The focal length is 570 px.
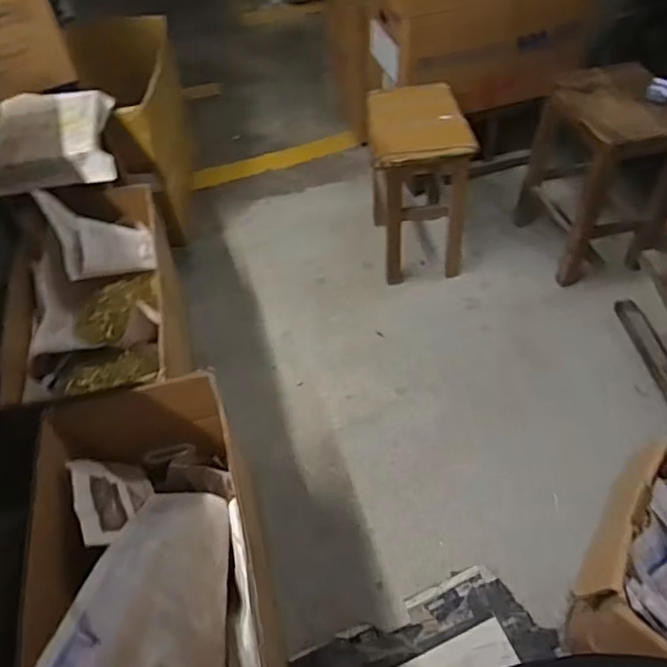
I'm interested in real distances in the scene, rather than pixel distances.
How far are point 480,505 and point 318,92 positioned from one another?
186.1cm

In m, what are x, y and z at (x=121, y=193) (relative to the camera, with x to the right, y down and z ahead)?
(-0.514, -0.338, 1.370)

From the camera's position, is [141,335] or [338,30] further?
[338,30]

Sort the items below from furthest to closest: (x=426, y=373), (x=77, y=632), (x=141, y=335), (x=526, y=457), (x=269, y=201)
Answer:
(x=269, y=201) → (x=426, y=373) → (x=526, y=457) → (x=141, y=335) → (x=77, y=632)

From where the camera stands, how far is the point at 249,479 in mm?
1196

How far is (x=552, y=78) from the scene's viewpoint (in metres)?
1.782

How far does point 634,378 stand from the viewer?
1.521 meters

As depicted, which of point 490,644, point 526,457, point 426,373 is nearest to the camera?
point 490,644

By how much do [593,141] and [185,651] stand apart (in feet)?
4.517

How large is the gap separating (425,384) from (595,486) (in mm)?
467

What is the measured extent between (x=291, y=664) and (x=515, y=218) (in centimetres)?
153.2

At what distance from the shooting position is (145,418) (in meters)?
1.181

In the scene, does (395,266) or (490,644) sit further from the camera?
(395,266)

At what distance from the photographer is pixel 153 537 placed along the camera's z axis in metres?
0.874

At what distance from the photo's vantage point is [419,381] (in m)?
1.509

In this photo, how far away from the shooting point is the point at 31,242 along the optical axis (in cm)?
127.6

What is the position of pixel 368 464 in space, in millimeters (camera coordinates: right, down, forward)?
(84, 311, 1344)

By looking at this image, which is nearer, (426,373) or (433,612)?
(433,612)

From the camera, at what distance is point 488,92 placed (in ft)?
6.010

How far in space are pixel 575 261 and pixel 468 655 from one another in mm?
1060

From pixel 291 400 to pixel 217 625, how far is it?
679 mm

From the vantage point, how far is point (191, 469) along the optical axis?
110.3cm

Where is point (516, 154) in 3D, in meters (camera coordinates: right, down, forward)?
(0.668, -0.652, 2.065)
